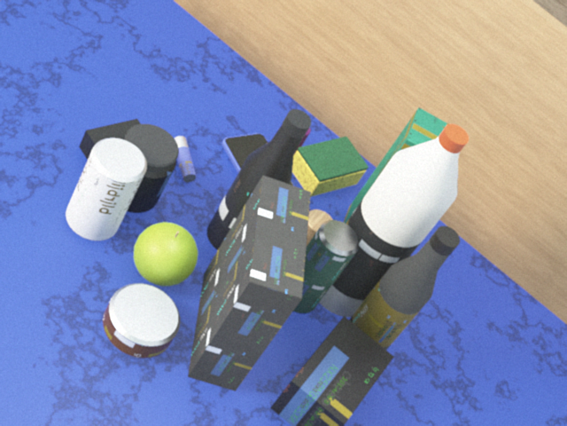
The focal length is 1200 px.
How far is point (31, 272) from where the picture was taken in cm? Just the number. 139
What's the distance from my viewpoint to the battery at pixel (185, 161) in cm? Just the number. 157
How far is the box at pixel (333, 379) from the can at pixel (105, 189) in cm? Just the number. 34
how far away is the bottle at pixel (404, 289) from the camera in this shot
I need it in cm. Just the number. 140
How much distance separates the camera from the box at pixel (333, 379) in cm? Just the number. 138
